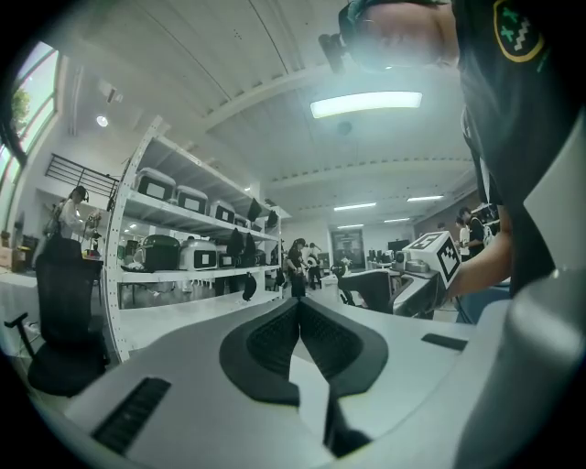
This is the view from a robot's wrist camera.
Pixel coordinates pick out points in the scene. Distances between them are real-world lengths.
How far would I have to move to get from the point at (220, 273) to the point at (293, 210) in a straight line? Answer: 398 cm.
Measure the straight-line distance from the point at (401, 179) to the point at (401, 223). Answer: 400 cm.
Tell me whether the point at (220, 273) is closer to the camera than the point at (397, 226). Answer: Yes.
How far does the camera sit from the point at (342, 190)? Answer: 351 cm.
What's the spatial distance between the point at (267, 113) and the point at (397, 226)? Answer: 697 cm.
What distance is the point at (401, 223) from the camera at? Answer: 577 cm.
